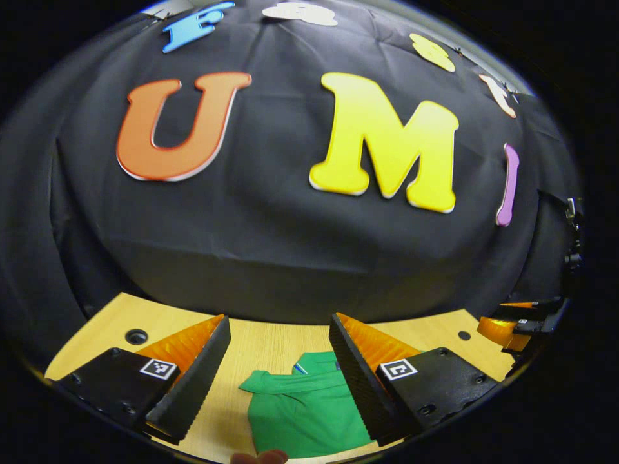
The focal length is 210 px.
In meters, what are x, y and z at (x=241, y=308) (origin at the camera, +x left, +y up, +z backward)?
(0.143, -0.188, -0.399)

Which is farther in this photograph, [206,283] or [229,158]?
[206,283]

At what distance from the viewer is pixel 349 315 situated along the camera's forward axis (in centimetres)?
43.4

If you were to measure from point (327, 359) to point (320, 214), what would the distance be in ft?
1.010

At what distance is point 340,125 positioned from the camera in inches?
12.63

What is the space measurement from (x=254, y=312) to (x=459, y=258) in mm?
521

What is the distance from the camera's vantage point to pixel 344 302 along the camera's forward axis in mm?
418

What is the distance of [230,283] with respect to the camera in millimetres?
377

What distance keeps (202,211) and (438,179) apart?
476mm

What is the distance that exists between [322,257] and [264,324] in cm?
20.8

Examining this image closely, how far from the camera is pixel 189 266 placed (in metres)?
0.356

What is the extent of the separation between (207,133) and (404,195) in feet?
1.269

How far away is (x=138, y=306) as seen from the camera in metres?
0.323

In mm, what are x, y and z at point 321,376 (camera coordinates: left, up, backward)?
(-30, -282, -273)

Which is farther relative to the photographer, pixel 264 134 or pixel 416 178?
pixel 416 178

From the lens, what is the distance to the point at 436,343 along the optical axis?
0.356 meters

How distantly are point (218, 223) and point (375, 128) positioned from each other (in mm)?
352

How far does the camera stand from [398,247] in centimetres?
38.9

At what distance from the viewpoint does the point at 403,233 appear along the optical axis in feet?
1.254

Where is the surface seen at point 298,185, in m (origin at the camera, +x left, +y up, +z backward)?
(0.017, 0.090, -0.342)
